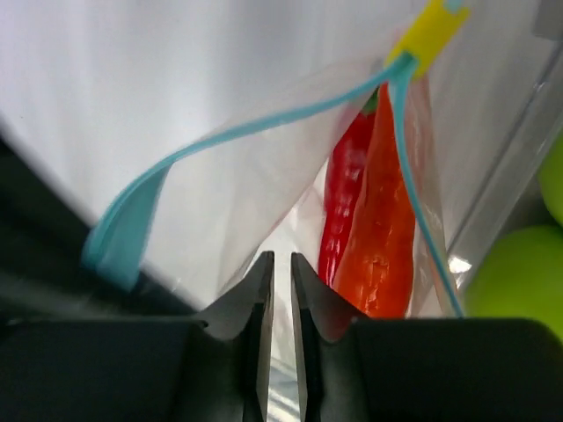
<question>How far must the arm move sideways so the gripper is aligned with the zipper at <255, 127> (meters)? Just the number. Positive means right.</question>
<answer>-0.021</answer>
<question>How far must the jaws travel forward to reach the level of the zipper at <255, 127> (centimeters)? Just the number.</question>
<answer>14.4</answer>
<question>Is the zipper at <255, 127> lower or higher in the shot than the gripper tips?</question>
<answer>higher</answer>
